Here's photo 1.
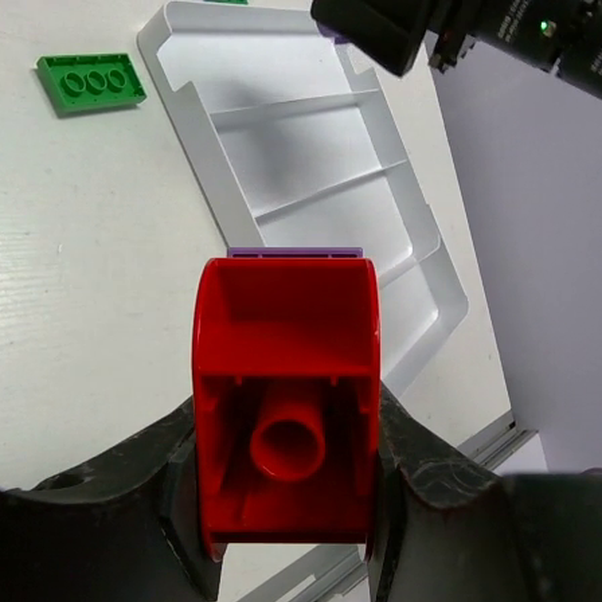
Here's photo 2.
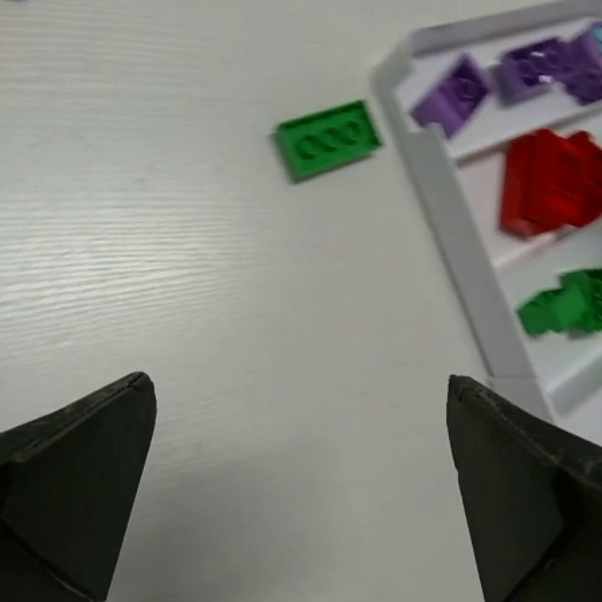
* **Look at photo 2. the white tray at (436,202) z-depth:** 13.4 inches
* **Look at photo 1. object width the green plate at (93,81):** 1.5 inches
